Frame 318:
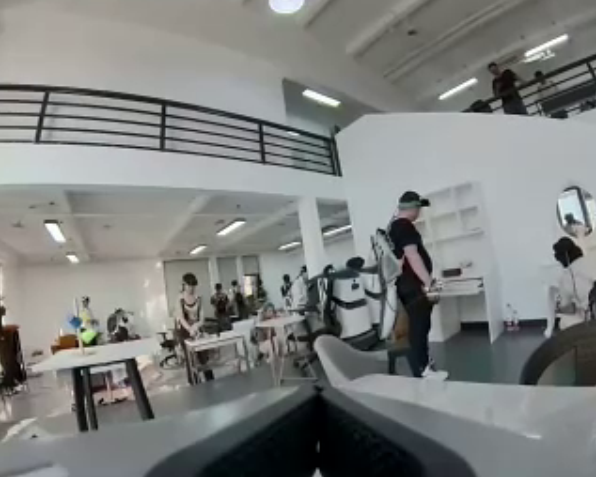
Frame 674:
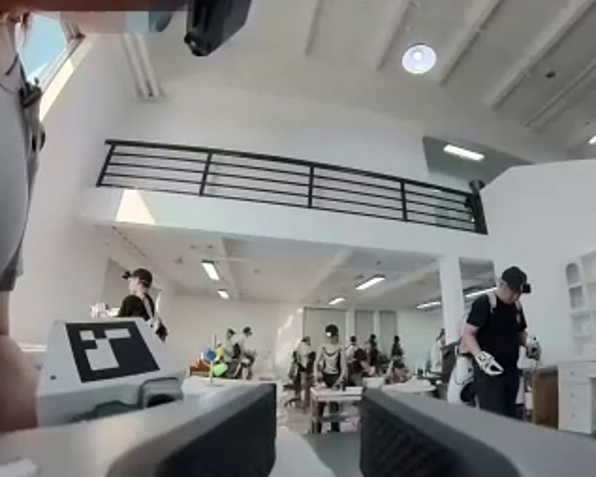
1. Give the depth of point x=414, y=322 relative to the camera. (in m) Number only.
6.98
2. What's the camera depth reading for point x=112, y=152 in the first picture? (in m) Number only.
2.94
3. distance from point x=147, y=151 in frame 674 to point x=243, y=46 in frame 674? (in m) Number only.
2.71
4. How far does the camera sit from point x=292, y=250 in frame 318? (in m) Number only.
7.60
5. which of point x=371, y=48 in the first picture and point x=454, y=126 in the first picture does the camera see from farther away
point x=371, y=48 in the first picture
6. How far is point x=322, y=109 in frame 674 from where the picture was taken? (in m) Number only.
4.73
